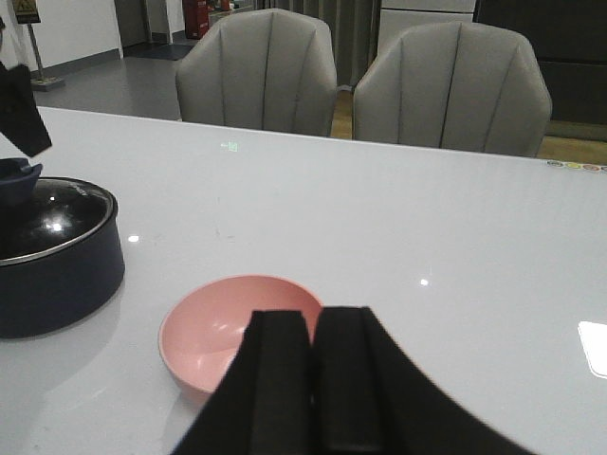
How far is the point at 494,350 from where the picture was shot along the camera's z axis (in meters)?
0.432

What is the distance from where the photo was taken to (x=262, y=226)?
62.0cm

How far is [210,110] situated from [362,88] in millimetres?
476

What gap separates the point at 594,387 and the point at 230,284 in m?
0.323

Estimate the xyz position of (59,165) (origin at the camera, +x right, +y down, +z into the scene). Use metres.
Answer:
(-0.400, -0.085, 0.779)

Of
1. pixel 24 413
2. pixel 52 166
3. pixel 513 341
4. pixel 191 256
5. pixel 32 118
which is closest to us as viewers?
pixel 24 413

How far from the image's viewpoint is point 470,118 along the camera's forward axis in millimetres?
1225

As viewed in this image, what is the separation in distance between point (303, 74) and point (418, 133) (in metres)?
0.360

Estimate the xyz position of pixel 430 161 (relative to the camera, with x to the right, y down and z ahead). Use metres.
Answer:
(0.227, -0.096, 0.820)

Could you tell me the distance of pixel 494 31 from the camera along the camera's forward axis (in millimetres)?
1205

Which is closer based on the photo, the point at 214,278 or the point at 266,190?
the point at 214,278

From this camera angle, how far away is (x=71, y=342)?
1.416 ft

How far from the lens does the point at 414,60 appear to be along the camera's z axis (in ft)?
4.048

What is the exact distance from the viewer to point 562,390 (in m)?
0.395

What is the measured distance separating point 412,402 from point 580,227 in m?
0.655

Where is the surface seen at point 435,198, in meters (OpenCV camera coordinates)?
(0.201, -0.027, 0.697)

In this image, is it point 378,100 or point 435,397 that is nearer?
point 435,397

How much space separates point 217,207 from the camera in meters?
0.662

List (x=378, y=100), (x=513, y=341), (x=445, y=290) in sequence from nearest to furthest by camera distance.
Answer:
(x=513, y=341), (x=445, y=290), (x=378, y=100)

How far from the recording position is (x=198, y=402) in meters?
0.338

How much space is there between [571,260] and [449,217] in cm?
15.5

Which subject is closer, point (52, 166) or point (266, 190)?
point (266, 190)

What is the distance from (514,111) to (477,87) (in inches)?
4.62
